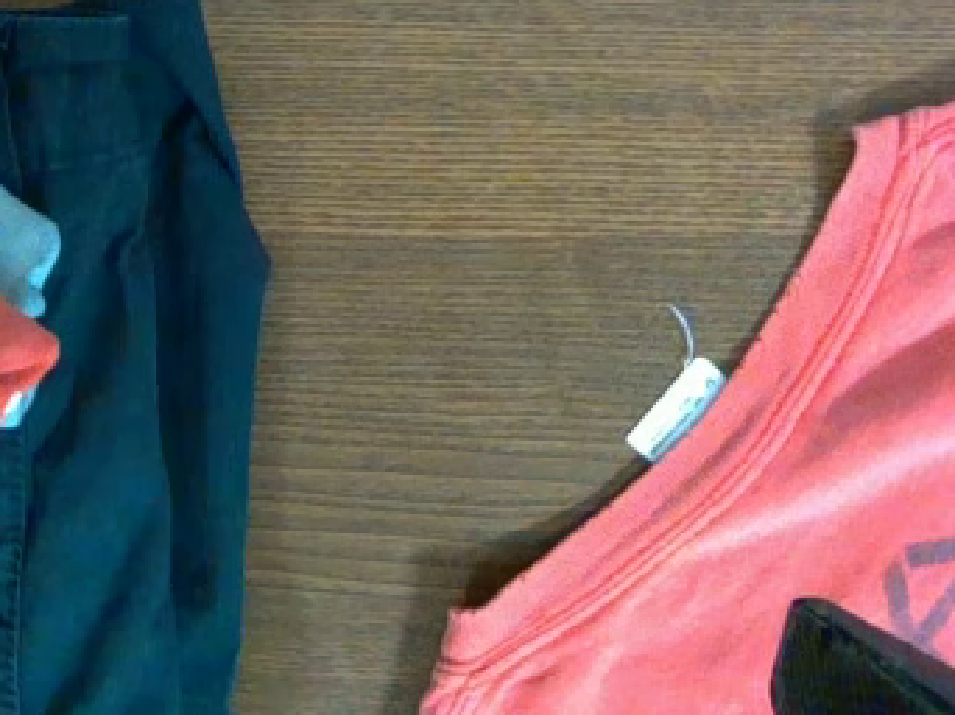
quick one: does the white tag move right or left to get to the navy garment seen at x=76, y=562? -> left
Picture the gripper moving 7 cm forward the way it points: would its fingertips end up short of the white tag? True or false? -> true
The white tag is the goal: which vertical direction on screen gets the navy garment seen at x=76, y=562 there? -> up
